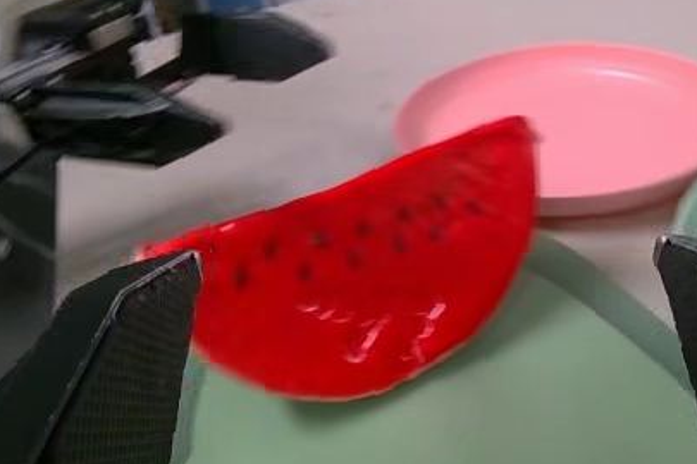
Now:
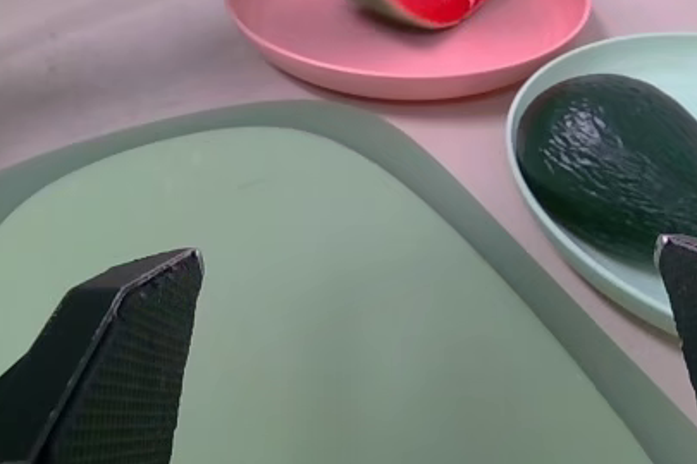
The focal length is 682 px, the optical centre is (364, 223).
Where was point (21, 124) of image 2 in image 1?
hidden
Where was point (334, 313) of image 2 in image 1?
[526, 422]
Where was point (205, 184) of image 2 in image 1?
hidden
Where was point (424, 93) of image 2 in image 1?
[591, 209]
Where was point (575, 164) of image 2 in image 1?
out of view
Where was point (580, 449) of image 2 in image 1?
out of view
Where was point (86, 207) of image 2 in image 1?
hidden
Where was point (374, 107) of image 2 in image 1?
[542, 223]
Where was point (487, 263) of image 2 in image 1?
[671, 373]
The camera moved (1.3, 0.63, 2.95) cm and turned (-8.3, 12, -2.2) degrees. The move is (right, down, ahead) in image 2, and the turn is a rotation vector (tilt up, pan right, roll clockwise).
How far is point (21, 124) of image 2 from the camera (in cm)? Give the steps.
Match in image 1: hidden, so can't triangulate
Depth by eye ≈ 30.8 cm
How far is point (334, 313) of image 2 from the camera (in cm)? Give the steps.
Match in image 1: (526, 422)
Lens distortion: small
Without the rotation = (526, 422) rotated by (8.3, -12, 2.2) degrees = (372, 318)
Shift in x = 372 − 334 = 38 px
Pixels from centre = 372 − 364 = 8 px
Depth = (focal length × move right − pixels from centre × move ahead) ÷ shift = (682 × 1.3 − 8 × 2.95) ÷ 38 = (886.6 − 23.6) ÷ 38 = 863 ÷ 38 = 22.7 cm
